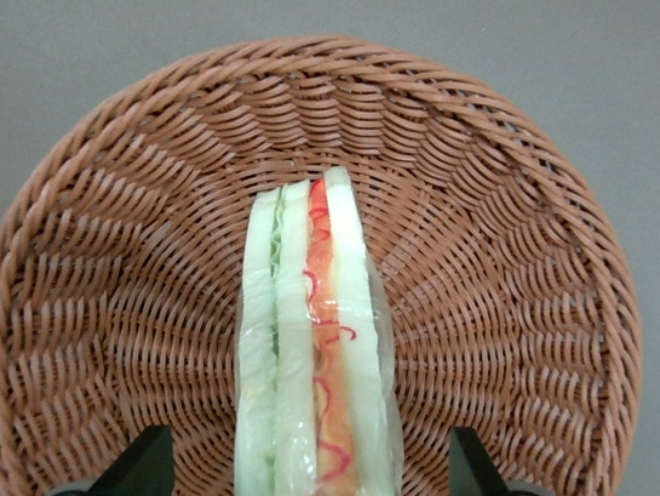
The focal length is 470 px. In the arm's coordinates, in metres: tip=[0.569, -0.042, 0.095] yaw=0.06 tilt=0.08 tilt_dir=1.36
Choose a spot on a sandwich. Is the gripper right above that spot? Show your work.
Sandwich: at (315, 351)
Where the gripper would land: (314, 434)
Error right in the picture ≈ 0.002 m
Error up in the picture ≈ 0.032 m
Picture right, in the arm's axes = (cos(yaw), sin(yaw)) = (cos(0.06), sin(0.06)) = (0.998, 0.060)
Picture up, in the arm's axes = (-sin(yaw), cos(yaw)) = (-0.060, 0.998)
Move = error right · picture right + error up · picture up = 0.002 · (0.998, 0.060) + 0.032 · (-0.060, 0.998) = (0.000, 0.032) m
Target = tip + move = (0.569, -0.042) + (0.000, 0.032) = (0.569, -0.010) m
Distance to move = √(0.000² + 0.032²) = 0.032 m
Lined up (within 0.02 m)? 0.032 ≥ 0.02, so no
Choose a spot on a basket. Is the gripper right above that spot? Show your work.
Basket: at (503, 229)
Where the gripper would land: (314, 434)
Error right in the picture ≈ 0.091 m
Error up in the picture ≈ 0.072 m
Picture right, in the arm's axes = (cos(yaw), sin(yaw)) = (cos(0.06), sin(0.06)) = (0.998, 0.060)
Picture up, in the arm's axes = (-sin(yaw), cos(yaw)) = (-0.060, 0.998)
Move = error right · picture right + error up · picture up = 0.091 · (0.998, 0.060) + 0.072 · (-0.060, 0.998) = (0.086, 0.077) m
Target = tip + move = (0.569, -0.042) + (0.086, 0.077) = (0.655, 0.035) m
Distance to move = √(0.086² + 0.077²) = 0.115 m
Lined up (within 0.02 m)? 0.115 ≥ 0.02, so no
